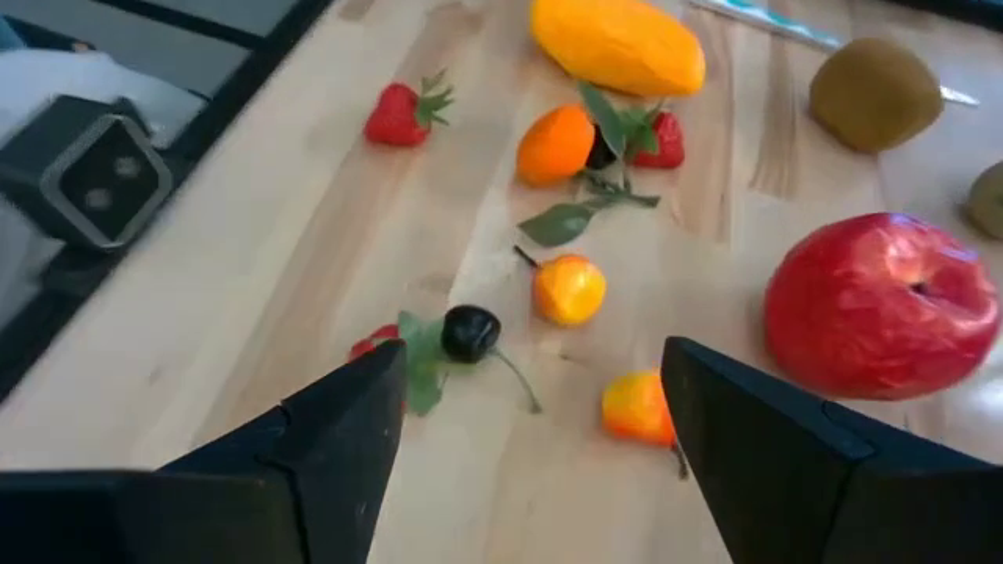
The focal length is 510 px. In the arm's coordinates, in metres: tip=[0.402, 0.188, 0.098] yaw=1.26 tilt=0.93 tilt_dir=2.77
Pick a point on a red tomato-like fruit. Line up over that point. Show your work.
Red tomato-like fruit: pixel (883, 307)
Where the gripper would land: (503, 474)
Gap right in the image ~ 0.136 m
Gap up in the image ~ 0.048 m
Image right, in the arm's axes = (cos(yaw), sin(yaw)) = (cos(1.26), sin(1.26)) = (0.306, 0.952)
Image up, in the arm's axes = (-sin(yaw), cos(yaw)) = (-0.952, 0.306)
Move = gap right * image right + gap up * image up = 0.136 * (0.306, 0.952) + 0.048 * (-0.952, 0.306) = (-0.004, 0.144) m
Target = tip + move = (0.402, 0.188) + (-0.004, 0.144) = (0.398, 0.332) m
Distance to move = sqrt((-0.004)**2 + 0.144**2) = 0.144 m
Lined up already (within 0.02 m)? 0.144 >= 0.02, so no
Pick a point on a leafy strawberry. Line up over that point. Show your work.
Leafy strawberry: pixel (405, 112)
Where the gripper would land: (503, 474)
Gap right in the image ~ -0.052 m
Gap up in the image ~ 0.167 m
Image right, in the arm's axes = (cos(yaw), sin(yaw)) = (cos(1.26), sin(1.26)) = (0.306, 0.952)
Image up, in the arm's axes = (-sin(yaw), cos(yaw)) = (-0.952, 0.306)
Move = gap right * image right + gap up * image up = -0.052 * (0.306, 0.952) + 0.167 * (-0.952, 0.306) = (-0.175, 0.002) m
Target = tip + move = (0.402, 0.188) + (-0.175, 0.002) = (0.227, 0.190) m
Distance to move = sqrt((-0.175)**2 + 0.002**2) = 0.175 m
Lined up already (within 0.02 m)? 0.175 >= 0.02, so no
